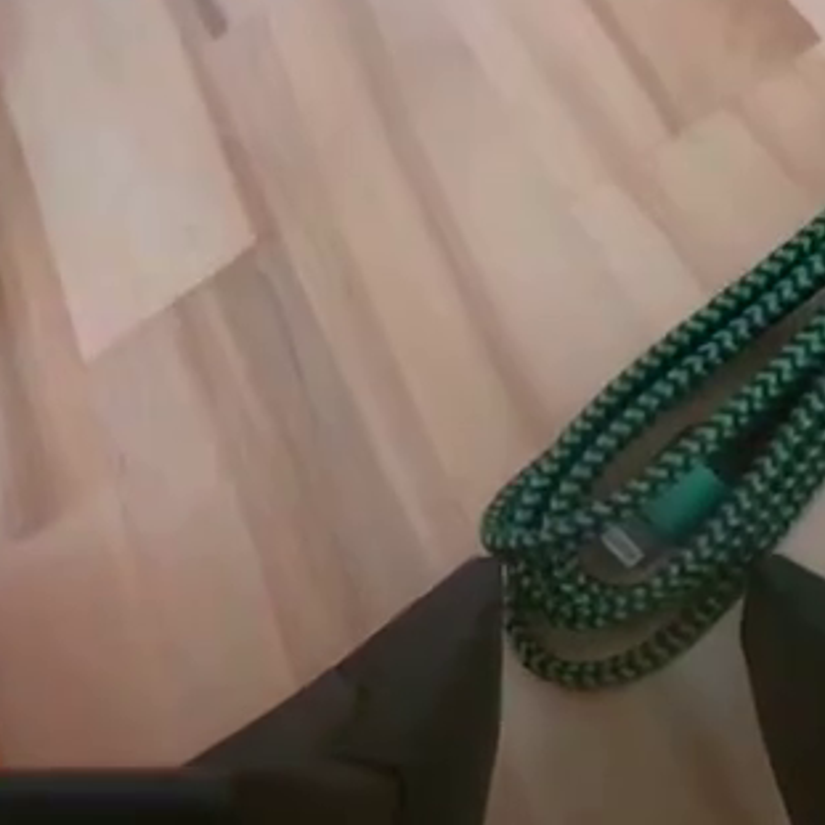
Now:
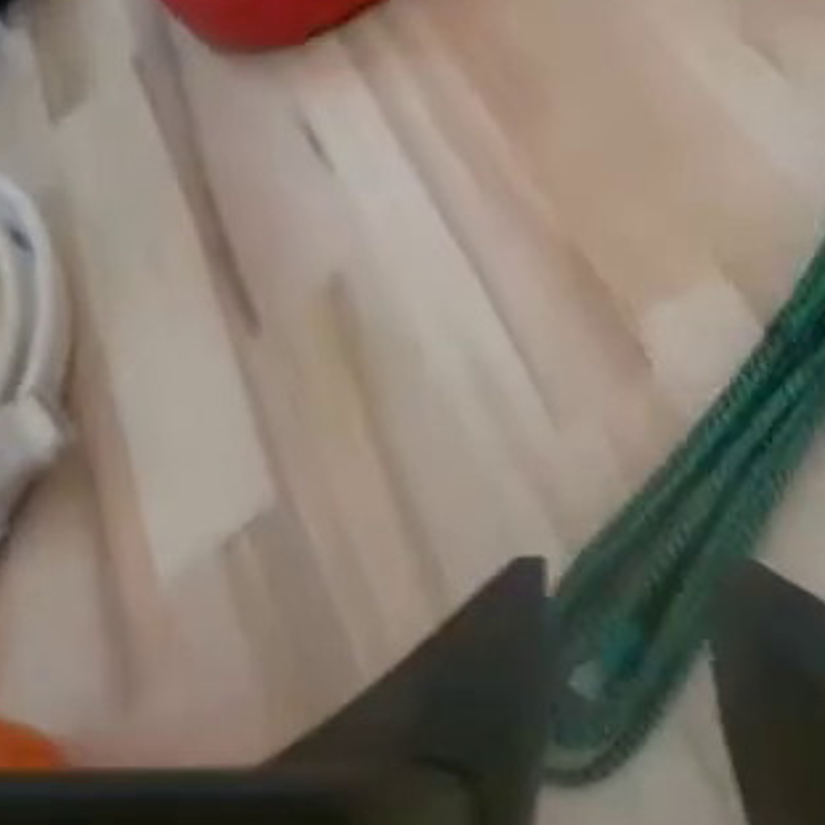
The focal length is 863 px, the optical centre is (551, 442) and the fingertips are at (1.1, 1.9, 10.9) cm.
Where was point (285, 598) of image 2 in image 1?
[268, 378]
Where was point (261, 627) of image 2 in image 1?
[233, 415]
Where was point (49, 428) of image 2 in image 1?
out of view
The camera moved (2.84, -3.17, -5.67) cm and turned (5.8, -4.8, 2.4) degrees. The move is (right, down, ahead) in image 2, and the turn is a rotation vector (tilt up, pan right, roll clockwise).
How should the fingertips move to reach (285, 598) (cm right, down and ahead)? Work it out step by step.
Same point in image 1: (268, 378)
Lens distortion: small
Without the rotation = (268, 378) rotated by (-5.8, 4.8, -2.4) degrees = (346, 476)
Parallax in y = 476 − 598 = -122 px
Pixels from centre = 476 − 442 = 34 px
Depth = (focal length × move down − pixels from centre × move ahead) ÷ parallax = (863 × (-3.17) − 34 × (-5.67)) ÷ (-122) = (-2735.71 − (-192.78)) ÷ (-122) = -2542.93 ÷ (-122) = 20.8 cm
Right of the camera = (x − centre x) × depth ÷ focal length = (285 − 551) × 20.8 ÷ 863 = -6.4 cm
Down from the camera = (y − centre y) × depth ÷ focal length = (598 − 442) × 20.8 ÷ 863 = 3.8 cm
Offset = (right, down, depth) − fingertips = (-6.4, 3.8, 20.8) − (1.1, 1.9, 10.9) = (-7.5, 1.9, 9.9) cm
Between the fingers? no
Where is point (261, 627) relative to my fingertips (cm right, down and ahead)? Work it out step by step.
Same point in image 1: (233, 415)
Lens distortion: small
Without the rotation = (233, 415) rotated by (-5.8, 4.8, -2.4) degrees = (313, 514)
Parallax in y = 514 − 627 = -113 px
Pixels from centre = 514 − 442 = 72 px
Depth = (focal length × move down − pixels from centre × move ahead) ÷ parallax = (863 × (-3.17) − 72 × (-5.67)) ÷ (-113) = (-2735.71 − (-408.24)) ÷ (-113) = -2327.47 ÷ (-113) = 20.6 cm
Right of the camera = (x − centre x) × depth ÷ focal length = (261 − 551) × 20.6 ÷ 863 = -6.9 cm
Down from the camera = (y − centre y) × depth ÷ focal length = (627 − 442) × 20.6 ÷ 863 = 4.4 cm
Offset = (right, down, depth) − fingertips = (-6.9, 4.4, 20.6) − (1.1, 1.9, 10.9) = (-8.0, 2.5, 9.7) cm
Between the fingers? no
